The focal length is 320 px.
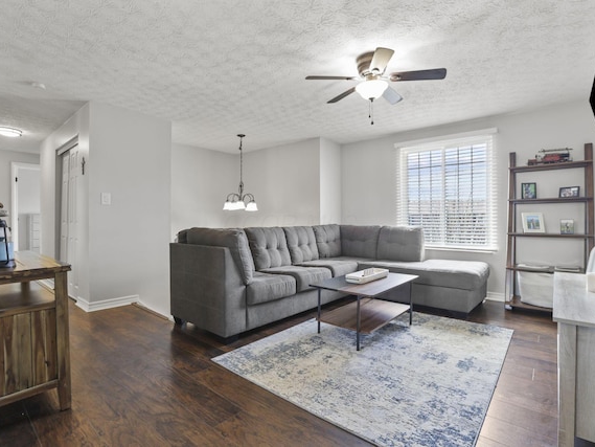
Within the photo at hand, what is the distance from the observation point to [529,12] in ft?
6.71

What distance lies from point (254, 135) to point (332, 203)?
1717 mm

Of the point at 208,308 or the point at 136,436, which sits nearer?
the point at 136,436

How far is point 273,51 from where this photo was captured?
2.51 metres

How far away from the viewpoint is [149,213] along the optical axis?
4.00 metres

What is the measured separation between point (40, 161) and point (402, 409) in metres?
7.01

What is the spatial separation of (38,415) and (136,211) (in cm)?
258

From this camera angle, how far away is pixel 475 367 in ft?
7.37

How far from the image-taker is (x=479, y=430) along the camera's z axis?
5.23 ft

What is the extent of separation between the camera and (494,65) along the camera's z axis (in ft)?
9.03

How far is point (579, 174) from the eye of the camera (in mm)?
3608

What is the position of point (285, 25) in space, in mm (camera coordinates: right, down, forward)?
(-81, -1355, 2171)

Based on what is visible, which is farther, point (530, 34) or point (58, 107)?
point (58, 107)

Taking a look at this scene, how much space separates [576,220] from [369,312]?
267cm

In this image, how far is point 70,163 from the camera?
166 inches

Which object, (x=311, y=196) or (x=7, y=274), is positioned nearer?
(x=7, y=274)

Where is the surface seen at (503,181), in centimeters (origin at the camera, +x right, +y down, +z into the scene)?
(263, -53, 412)

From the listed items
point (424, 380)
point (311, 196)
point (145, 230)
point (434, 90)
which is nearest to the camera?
point (424, 380)

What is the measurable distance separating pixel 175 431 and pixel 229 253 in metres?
1.37

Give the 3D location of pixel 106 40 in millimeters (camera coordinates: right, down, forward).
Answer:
(-1411, -1347, 2296)

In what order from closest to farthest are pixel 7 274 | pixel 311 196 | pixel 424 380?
1. pixel 7 274
2. pixel 424 380
3. pixel 311 196

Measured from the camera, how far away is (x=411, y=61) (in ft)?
8.79

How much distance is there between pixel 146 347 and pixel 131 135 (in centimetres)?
260
